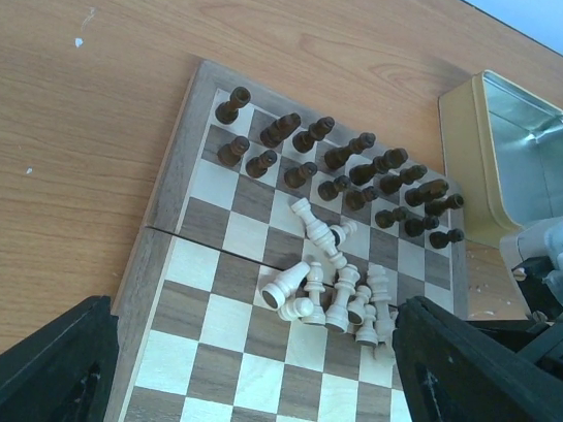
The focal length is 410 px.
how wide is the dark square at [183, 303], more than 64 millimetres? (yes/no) No.
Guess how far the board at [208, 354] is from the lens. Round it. 24 centimetres.
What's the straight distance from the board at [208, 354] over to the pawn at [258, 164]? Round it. 13 centimetres.
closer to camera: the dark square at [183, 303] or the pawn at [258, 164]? The dark square.
